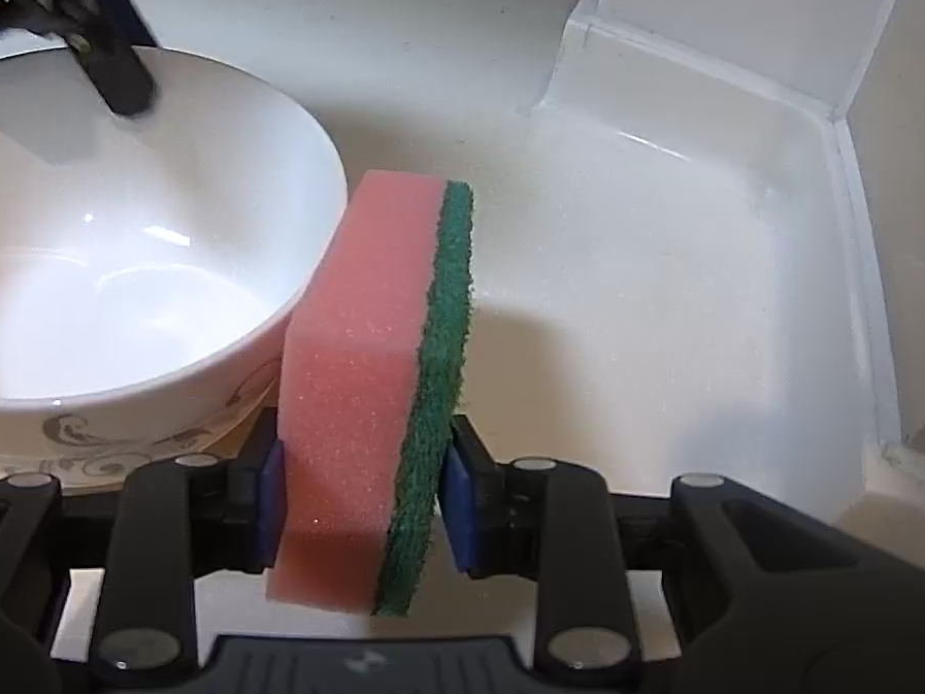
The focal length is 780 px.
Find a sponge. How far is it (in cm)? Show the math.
Location: (381, 381)
Endpoints: (282, 379), (457, 404)
Span in pixels = √((457 − 282)² + (404 − 379)²) = 177 px
True span ≈ 2.8 cm
Depth = focal length × true span ÷ span in pixels = 780 × 2.8 ÷ 177 = 12.3 cm
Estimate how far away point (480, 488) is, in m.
0.104
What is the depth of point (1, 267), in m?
0.250
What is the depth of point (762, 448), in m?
0.252
